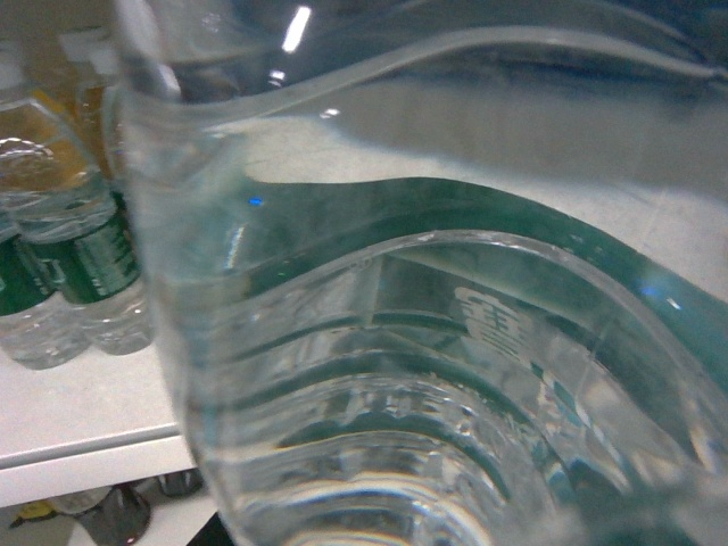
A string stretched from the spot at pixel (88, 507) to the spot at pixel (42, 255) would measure 12.3 in.
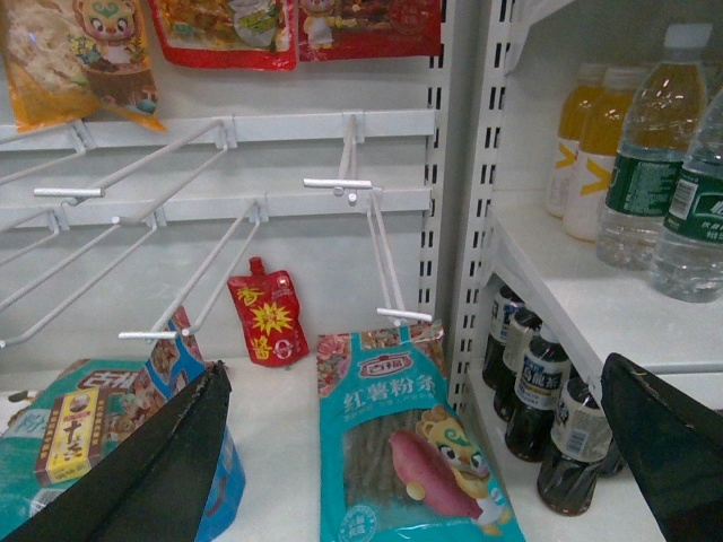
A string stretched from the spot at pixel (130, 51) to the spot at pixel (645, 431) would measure 21.2 in.
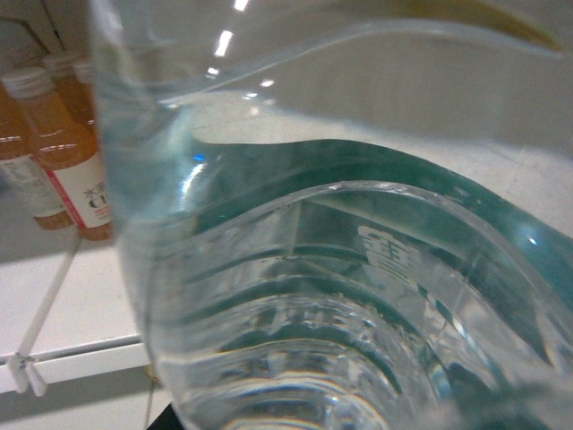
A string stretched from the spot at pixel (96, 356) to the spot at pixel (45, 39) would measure 16.1 in.
